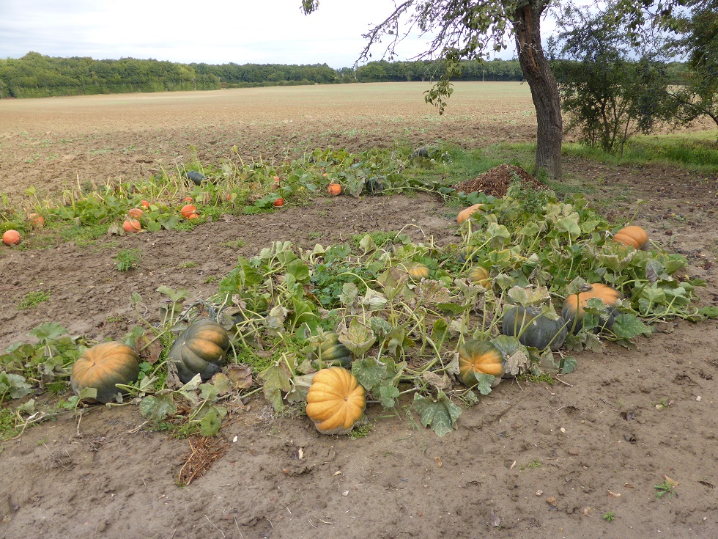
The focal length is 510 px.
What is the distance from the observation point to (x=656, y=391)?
11.4ft

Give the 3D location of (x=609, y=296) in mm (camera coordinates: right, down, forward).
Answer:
(2111, 229, 4273)

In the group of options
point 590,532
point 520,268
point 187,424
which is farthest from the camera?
point 520,268

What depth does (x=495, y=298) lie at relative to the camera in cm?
431

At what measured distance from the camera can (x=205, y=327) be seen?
370 cm

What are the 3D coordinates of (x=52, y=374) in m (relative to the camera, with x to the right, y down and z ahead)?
(-2.16, 0.74, 3.58)

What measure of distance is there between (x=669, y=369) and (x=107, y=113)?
2771 centimetres

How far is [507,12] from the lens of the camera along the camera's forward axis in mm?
6246

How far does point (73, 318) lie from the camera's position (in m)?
4.48

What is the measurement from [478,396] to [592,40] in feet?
32.5

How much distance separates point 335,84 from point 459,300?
62.4 m

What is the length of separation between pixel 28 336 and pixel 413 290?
3258mm

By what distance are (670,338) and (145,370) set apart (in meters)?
4.08

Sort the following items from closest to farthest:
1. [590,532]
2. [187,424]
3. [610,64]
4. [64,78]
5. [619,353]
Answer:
[590,532], [187,424], [619,353], [610,64], [64,78]

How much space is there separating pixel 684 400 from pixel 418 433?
182cm

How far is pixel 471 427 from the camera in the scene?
3154 mm

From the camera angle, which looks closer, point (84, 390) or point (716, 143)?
point (84, 390)

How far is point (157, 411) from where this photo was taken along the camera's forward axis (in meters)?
3.25

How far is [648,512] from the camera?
2.54 meters

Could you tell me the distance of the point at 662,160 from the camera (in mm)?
10289

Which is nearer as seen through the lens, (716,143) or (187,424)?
(187,424)

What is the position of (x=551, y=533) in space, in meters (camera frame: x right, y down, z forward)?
(0.94, 1.28, 2.47)

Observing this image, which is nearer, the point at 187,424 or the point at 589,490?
the point at 589,490
